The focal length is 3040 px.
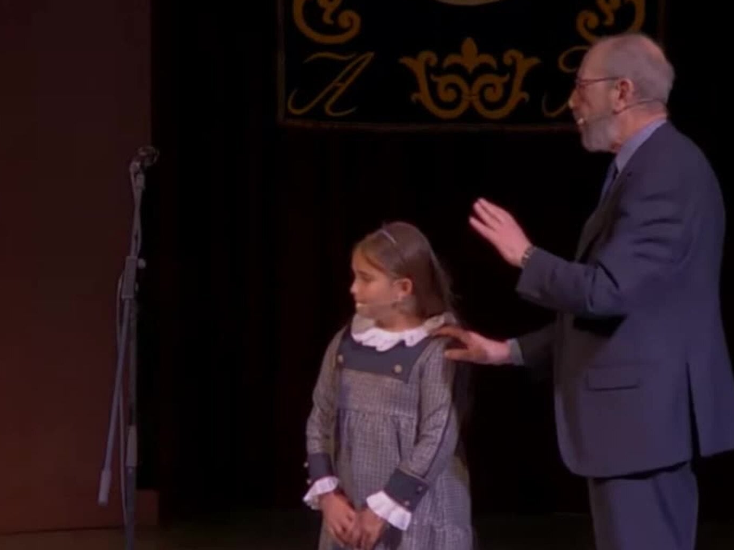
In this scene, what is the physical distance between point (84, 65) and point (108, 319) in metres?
0.85

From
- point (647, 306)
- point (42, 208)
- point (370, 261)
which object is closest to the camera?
point (647, 306)

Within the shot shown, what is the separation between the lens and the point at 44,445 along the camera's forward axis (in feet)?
33.1

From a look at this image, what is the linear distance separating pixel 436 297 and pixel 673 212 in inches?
46.9

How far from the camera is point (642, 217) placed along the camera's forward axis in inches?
198

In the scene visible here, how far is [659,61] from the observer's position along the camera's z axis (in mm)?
5282

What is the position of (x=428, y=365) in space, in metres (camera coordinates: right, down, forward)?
(0.12, 0.18, 5.98)

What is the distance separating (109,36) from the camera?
1005 cm

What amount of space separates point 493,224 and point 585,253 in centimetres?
23

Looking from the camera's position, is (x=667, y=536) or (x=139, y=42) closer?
(x=667, y=536)

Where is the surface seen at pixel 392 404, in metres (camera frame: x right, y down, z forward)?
(0.05, 0.26, 6.01)

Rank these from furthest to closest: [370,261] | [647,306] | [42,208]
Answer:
[42,208]
[370,261]
[647,306]

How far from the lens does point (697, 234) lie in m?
5.12

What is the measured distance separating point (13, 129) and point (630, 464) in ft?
16.9

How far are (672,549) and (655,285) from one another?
45 cm

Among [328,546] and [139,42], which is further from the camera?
[139,42]

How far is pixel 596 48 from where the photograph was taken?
5.31 meters

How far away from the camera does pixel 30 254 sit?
10019 mm

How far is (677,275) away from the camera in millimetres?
5094

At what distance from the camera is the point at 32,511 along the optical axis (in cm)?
1013

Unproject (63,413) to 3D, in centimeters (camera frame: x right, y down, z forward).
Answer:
(-101, 46, 1011)

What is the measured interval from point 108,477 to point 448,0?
3712 mm

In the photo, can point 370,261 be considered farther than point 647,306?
Yes
